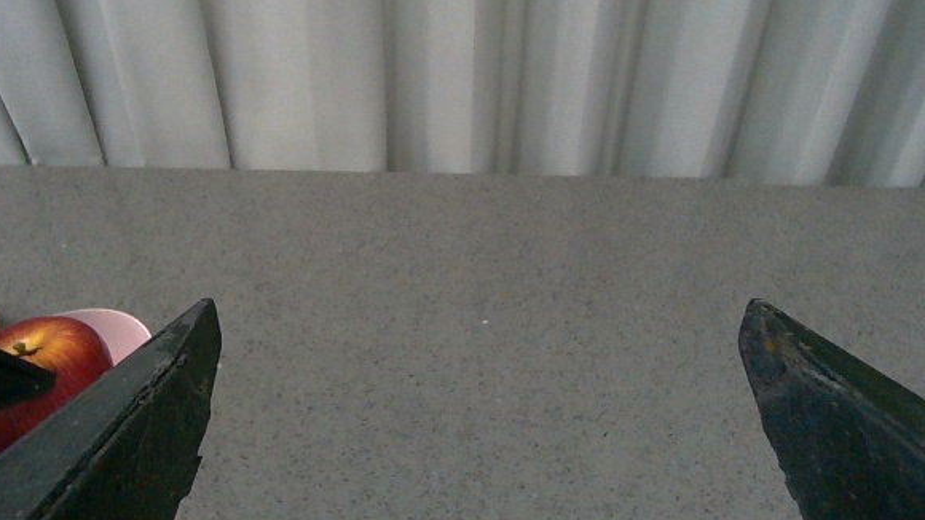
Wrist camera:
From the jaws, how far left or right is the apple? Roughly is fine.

9 inches left

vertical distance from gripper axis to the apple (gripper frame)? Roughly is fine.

8 inches down

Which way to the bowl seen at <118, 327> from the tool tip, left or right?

Left

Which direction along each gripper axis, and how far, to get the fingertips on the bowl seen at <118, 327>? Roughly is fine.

9 inches left, 10 inches down, 10 inches forward

